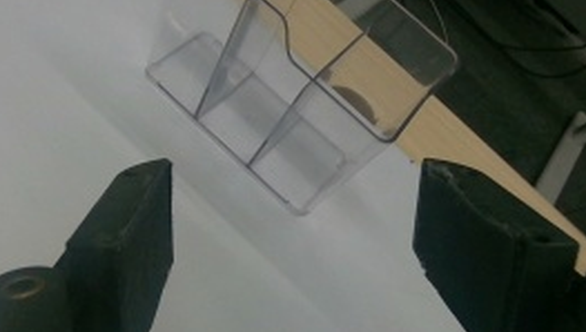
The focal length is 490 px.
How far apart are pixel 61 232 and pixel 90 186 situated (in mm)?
28

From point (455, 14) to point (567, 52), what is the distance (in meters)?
0.390

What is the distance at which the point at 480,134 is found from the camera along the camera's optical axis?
140.2 cm

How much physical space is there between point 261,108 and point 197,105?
4.9cm

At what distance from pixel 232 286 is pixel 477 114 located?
1.339 metres

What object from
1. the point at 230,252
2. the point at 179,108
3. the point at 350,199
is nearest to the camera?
the point at 230,252

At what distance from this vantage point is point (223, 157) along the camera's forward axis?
0.274 m

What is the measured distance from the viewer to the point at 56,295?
62mm

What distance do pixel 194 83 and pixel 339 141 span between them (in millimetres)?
87

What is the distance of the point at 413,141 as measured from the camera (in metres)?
0.365

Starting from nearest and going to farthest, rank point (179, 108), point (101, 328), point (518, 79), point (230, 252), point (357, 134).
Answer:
point (101, 328)
point (357, 134)
point (230, 252)
point (179, 108)
point (518, 79)

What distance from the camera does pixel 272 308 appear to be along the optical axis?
247 millimetres

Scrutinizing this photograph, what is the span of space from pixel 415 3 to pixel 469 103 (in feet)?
1.233

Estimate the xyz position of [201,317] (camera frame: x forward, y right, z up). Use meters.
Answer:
(0.229, -0.044, -0.073)

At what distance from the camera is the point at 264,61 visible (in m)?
0.219

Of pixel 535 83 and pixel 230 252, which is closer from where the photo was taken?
pixel 230 252

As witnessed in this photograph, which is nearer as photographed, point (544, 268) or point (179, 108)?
point (544, 268)

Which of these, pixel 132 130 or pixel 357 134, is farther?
pixel 132 130

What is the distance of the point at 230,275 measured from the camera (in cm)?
24.5

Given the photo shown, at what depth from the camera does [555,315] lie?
2.89 inches

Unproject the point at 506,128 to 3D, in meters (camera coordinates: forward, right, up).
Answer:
(1.467, 0.619, 0.111)

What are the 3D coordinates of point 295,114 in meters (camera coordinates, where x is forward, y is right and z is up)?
(0.226, 0.001, 0.024)

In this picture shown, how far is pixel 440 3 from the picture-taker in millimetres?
1622
